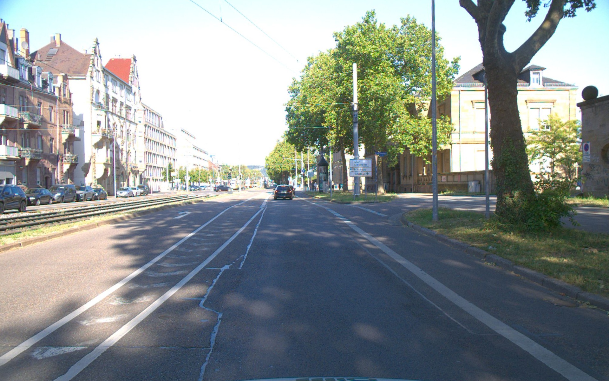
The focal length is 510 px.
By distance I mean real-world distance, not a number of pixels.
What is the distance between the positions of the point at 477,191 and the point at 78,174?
182 feet

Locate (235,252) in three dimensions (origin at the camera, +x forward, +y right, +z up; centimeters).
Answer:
(1141, -164, -138)

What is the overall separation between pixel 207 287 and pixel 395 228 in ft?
34.3

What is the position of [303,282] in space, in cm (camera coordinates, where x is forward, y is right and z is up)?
(811, -10, -143)

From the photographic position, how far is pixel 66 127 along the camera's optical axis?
207ft

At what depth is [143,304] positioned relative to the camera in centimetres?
657

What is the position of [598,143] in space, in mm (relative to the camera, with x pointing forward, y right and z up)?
(24322, 13736, 1981)

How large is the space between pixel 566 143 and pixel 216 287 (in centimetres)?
4019

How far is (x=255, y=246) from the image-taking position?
40.6ft

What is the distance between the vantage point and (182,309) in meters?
6.33

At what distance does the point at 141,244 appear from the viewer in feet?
41.7

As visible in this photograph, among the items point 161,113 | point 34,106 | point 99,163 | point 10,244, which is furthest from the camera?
point 99,163

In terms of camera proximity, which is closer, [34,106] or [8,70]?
[8,70]

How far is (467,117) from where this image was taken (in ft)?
160

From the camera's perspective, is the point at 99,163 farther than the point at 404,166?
Yes

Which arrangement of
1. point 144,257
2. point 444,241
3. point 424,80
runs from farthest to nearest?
point 424,80 → point 444,241 → point 144,257

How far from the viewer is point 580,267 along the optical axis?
8671 millimetres

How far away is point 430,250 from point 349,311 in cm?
632

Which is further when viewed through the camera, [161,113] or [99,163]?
[99,163]

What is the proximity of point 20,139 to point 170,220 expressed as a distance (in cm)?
3933

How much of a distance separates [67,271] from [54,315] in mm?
3136

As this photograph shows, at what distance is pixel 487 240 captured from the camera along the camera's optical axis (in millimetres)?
12366

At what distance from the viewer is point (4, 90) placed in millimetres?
48765
